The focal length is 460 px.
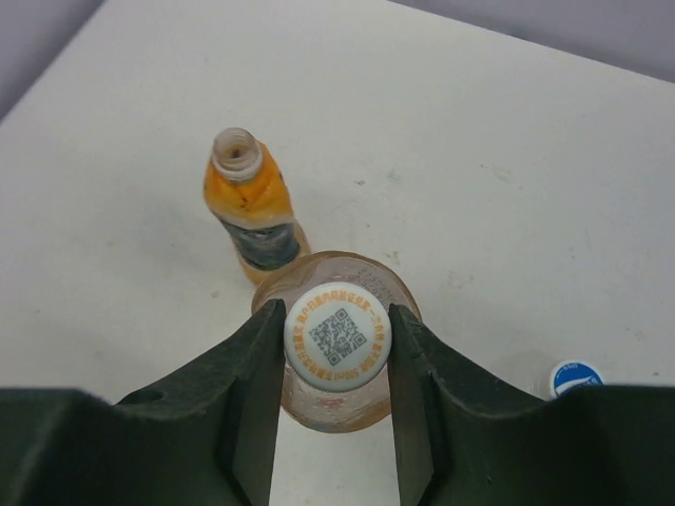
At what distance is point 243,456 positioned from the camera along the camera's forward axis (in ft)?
0.264

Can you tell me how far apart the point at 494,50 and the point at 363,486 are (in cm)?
53.1

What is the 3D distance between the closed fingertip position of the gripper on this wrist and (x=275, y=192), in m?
0.180

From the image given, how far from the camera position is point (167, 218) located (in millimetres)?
510

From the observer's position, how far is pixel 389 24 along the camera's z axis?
1.987ft

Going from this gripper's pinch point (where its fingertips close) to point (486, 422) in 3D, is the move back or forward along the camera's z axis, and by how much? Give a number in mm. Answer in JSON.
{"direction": "back", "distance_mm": 104}

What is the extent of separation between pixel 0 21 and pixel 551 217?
0.671 m

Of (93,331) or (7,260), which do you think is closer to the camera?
(93,331)

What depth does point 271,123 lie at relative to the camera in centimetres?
55.3

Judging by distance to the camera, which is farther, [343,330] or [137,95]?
[137,95]

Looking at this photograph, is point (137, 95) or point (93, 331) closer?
point (93, 331)

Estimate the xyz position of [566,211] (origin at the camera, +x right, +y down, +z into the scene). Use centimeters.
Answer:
(24.9, -4.5, 49.0)

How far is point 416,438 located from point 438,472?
1.7cm

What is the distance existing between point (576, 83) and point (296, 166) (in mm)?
359

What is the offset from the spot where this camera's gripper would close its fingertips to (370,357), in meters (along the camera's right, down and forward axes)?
(0.009, 0.009, -0.031)

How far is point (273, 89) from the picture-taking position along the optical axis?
1.880ft

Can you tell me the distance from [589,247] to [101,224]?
52.8cm

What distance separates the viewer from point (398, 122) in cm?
54.5

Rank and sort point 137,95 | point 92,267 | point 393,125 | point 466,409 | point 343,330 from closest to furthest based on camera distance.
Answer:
point 466,409 < point 343,330 < point 92,267 < point 393,125 < point 137,95

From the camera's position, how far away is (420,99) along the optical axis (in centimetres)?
55.7

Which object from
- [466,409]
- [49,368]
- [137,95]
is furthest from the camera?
[137,95]

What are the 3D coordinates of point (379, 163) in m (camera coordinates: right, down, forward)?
(0.048, -0.102, 0.524)

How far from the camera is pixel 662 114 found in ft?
1.742

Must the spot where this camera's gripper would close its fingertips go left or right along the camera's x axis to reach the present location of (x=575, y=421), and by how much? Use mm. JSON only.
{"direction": "right", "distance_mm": 19}

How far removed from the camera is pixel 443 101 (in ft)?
1.815

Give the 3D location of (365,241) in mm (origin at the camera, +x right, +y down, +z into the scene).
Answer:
(30, -12, 489)

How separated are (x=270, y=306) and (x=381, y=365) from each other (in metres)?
0.037
